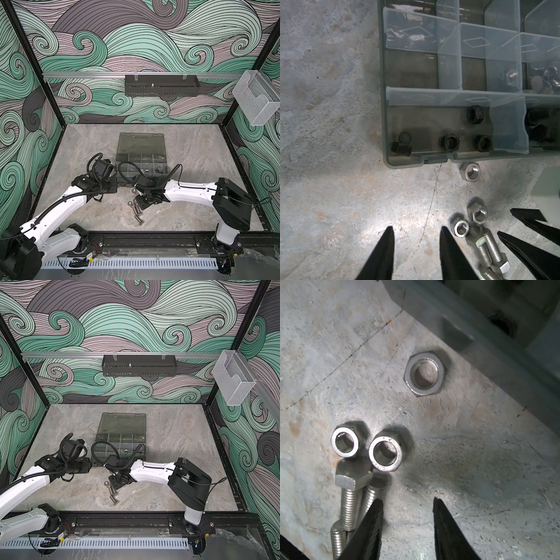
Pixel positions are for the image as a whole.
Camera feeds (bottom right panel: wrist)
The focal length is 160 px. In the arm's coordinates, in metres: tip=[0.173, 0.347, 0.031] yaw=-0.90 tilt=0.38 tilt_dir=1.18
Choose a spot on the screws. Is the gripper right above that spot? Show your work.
Screws: pixel (349, 498)
Going straight down, the gripper lands at: (410, 484)
Error right in the picture ≈ -0.039 m
Error up in the picture ≈ -0.003 m
Picture right, in the arm's axes = (cos(yaw), sin(yaw)) = (cos(-0.90), sin(-0.90)) = (0.622, -0.783)
Picture up, in the arm's axes = (-sin(yaw), cos(yaw)) = (0.783, 0.622)
Move = error right · picture right + error up · picture up = -0.039 · (0.622, -0.783) + (-0.003) · (0.783, 0.622) = (-0.027, 0.029) m
New position = tip + move = (0.173, 0.347) + (-0.027, 0.029) = (0.146, 0.376) m
Length of the move = √((-0.027)² + 0.029²) = 0.040 m
Lined up (within 0.02 m)? 0.040 ≥ 0.02, so no
